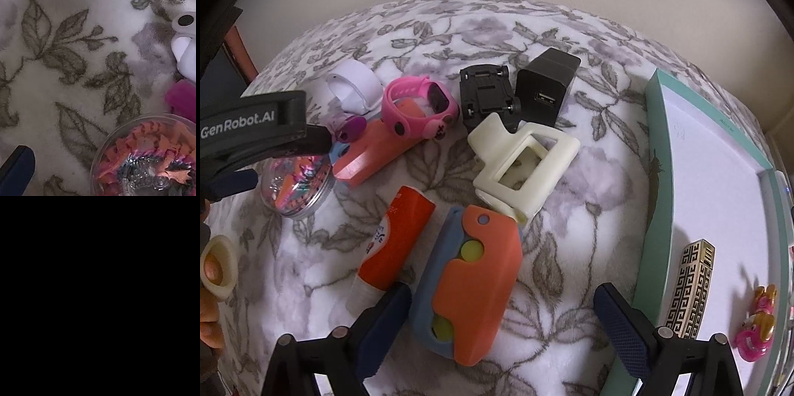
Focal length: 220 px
### Now determine: the spot at (11, 50) or the spot at (176, 182), which is farther from the camera?
the spot at (11, 50)

### Out of the spot at (189, 75) and the spot at (173, 123), which one is the farther away?
the spot at (189, 75)

### What is the depth value of the spot at (70, 176)? A rough figure will do.
roughly 129 millimetres

### How much is the distance from the spot at (173, 123) to the spot at (189, 75)? A rough figure will do.
roughly 43 millimetres

